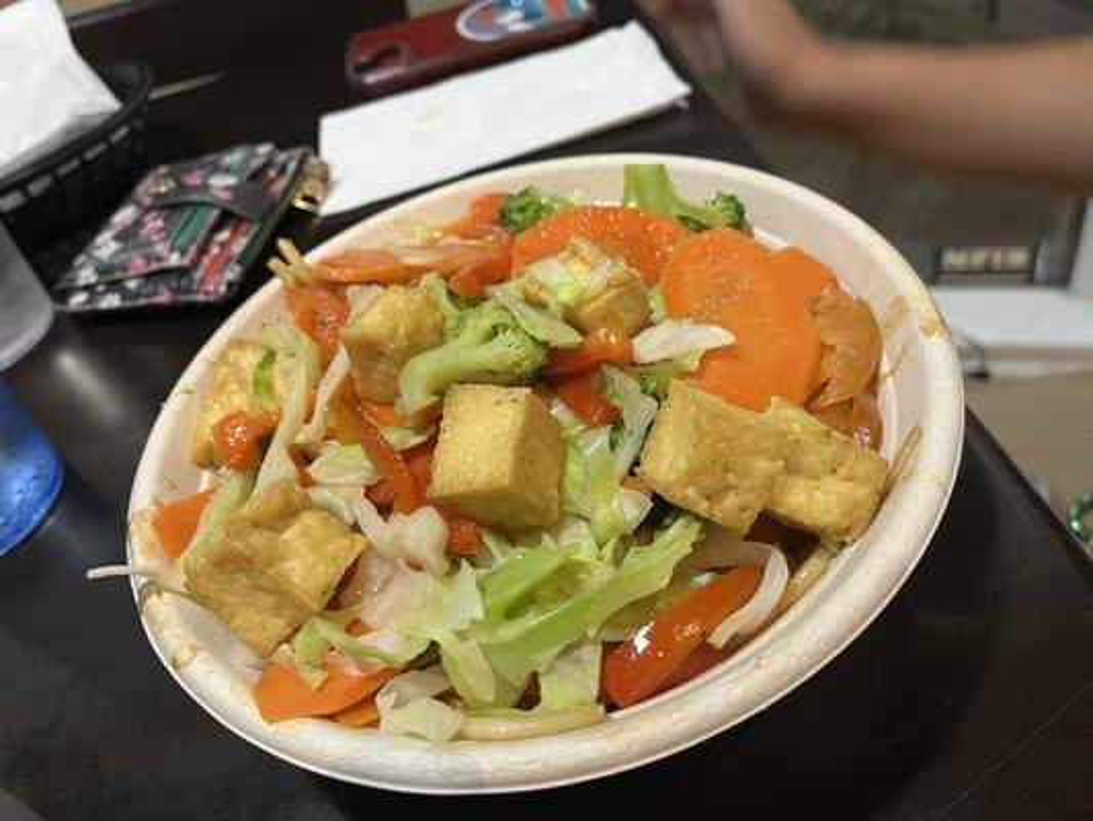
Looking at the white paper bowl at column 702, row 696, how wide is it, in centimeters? 19.5 cm
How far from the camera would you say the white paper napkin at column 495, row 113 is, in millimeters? 631 mm
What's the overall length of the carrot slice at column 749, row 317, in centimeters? 5.3 cm
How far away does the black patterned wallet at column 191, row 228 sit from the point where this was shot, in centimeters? 57.5 cm
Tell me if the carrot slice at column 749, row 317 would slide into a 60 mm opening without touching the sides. Yes
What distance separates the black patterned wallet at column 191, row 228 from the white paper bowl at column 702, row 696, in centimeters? 32.1 cm
